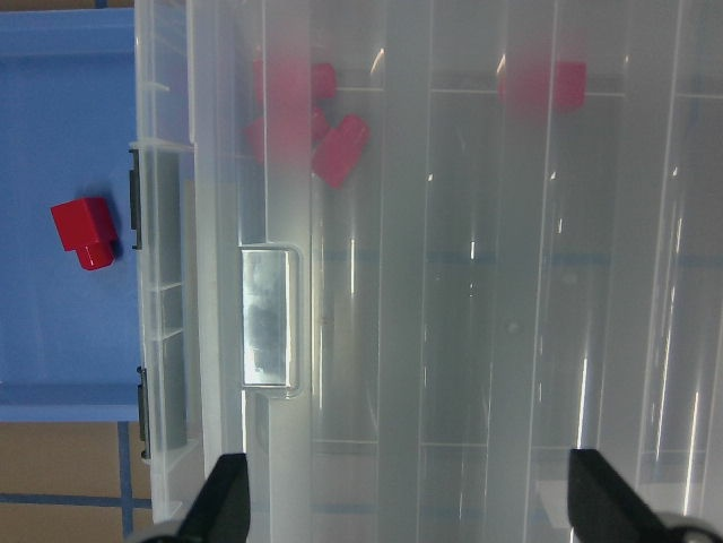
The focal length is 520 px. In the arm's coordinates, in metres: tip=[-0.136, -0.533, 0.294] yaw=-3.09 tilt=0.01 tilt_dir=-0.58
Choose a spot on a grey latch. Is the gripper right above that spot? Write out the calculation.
Grey latch: pixel (136, 201)
Where the gripper would land: (385, 305)
Gap right in the image ≈ -0.133 m
Gap up in the image ≈ 0.086 m
Image right, in the arm's axes = (cos(yaw), sin(yaw)) = (cos(-3.09), sin(-3.09)) = (-0.999, -0.052)
Image up, in the arm's axes = (-sin(yaw), cos(yaw)) = (0.052, -0.999)
Move = gap right · image right + gap up · image up = -0.133 · (-0.999, -0.052) + 0.086 · (0.052, -0.999) = (0.137, -0.079) m
Goal = tip + move = (-0.136, -0.533) + (0.137, -0.079) = (0.001, -0.612) m
Length of the move = √(0.137² + (-0.079)²) = 0.158 m
Lined up (within 0.02 m)? 0.158 ≥ 0.02, so no
